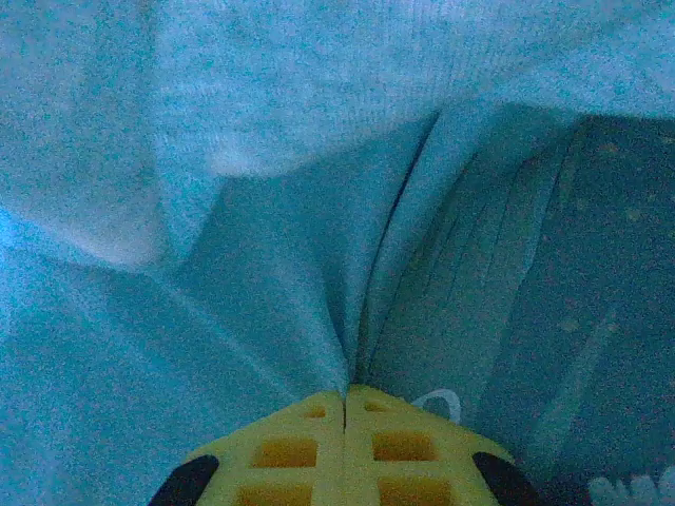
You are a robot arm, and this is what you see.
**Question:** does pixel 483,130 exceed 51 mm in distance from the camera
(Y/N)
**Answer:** Y

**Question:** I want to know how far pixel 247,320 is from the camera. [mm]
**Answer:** Estimated at 101 mm.

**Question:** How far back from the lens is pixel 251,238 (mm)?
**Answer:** That's 103 mm.

